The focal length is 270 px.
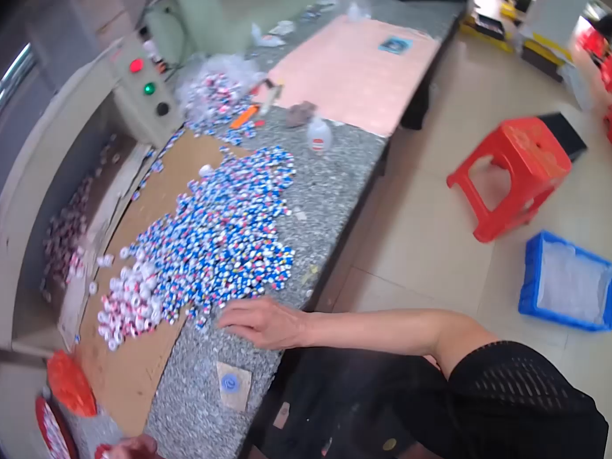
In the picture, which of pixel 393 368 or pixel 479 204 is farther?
pixel 479 204

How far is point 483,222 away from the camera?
1.015m

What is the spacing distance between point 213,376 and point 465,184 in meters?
1.204

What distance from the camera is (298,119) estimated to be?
0.525 m

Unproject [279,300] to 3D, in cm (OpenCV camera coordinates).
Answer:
(-4.3, 10.9, 41.7)

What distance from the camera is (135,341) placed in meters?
0.414

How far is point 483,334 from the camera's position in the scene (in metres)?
0.245

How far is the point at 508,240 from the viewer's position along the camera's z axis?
3.488 feet

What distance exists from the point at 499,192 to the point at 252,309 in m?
1.548

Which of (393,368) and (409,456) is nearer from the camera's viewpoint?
(409,456)

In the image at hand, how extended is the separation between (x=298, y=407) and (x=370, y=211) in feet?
3.080

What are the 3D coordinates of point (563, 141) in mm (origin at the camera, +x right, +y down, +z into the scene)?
(1566, -601, 1057)

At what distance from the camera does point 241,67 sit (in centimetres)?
58.9

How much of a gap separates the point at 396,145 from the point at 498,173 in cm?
64.2

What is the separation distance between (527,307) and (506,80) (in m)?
1.751

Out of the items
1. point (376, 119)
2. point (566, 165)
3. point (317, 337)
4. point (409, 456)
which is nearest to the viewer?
point (409, 456)

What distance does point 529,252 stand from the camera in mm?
961

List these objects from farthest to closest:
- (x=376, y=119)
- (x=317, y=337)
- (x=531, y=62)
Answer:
1. (x=531, y=62)
2. (x=376, y=119)
3. (x=317, y=337)

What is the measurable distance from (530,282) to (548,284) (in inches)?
3.57

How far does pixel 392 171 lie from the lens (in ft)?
4.193

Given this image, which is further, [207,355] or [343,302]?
[343,302]

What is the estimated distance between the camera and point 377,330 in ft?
1.075

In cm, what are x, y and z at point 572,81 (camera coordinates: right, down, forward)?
(252.5, -159.0, 138.1)
